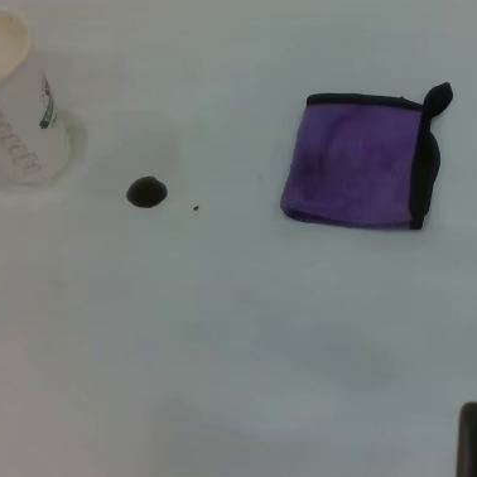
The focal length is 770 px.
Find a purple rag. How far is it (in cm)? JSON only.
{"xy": [365, 163], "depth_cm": 59.3}
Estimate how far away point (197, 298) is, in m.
0.55
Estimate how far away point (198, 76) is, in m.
0.67
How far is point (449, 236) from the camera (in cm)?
56.1
